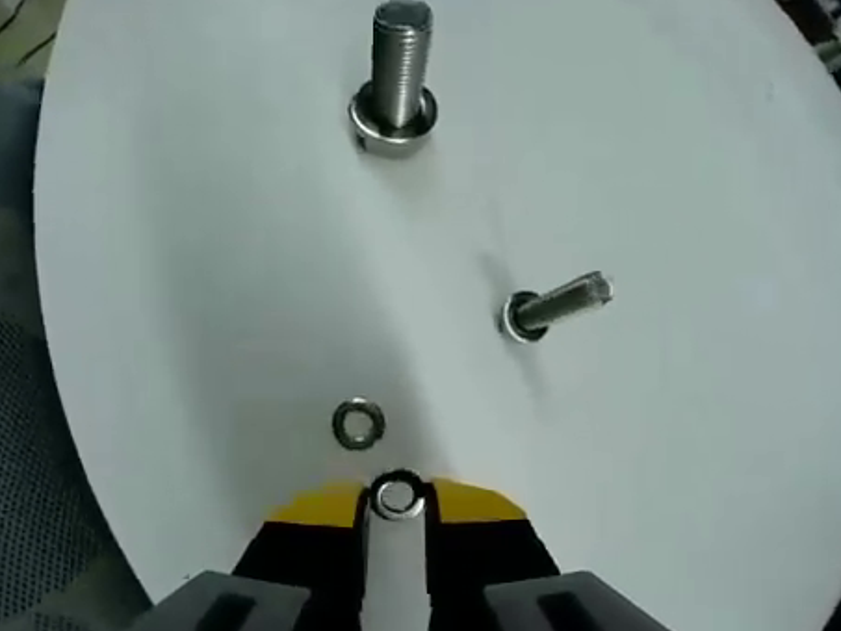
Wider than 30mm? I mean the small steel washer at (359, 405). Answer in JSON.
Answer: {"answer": false}
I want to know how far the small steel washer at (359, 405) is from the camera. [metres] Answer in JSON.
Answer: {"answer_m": 0.141}
